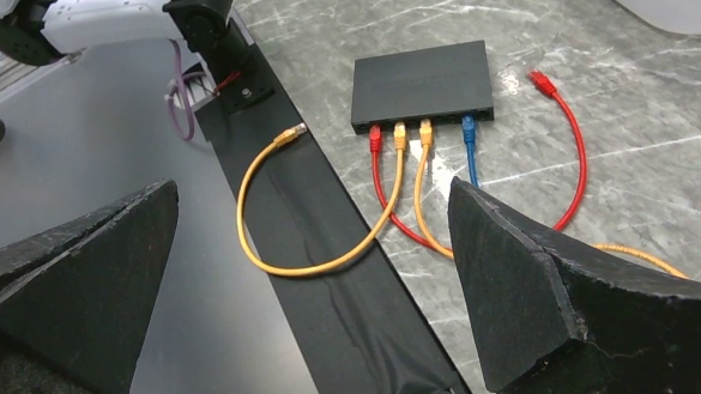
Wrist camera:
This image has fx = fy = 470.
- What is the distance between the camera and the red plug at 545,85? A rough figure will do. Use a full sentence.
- In this image, the depth of the red plug at 545,85 is roughly 20 inches.
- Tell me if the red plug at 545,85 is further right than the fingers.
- yep
